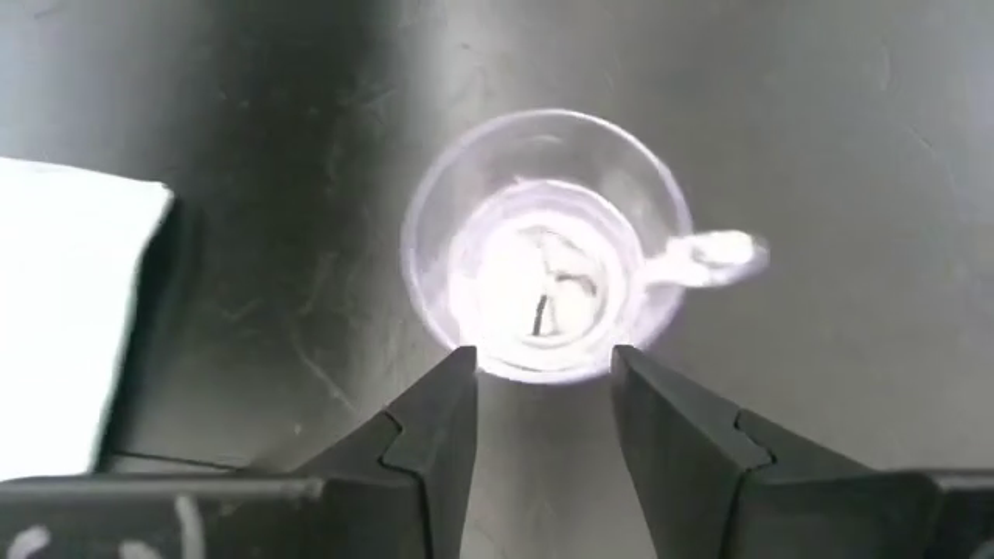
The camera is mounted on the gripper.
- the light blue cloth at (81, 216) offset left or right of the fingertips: Left 19 centimeters.
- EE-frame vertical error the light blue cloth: Up 1 centimeter.
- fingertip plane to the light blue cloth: 12 centimeters.
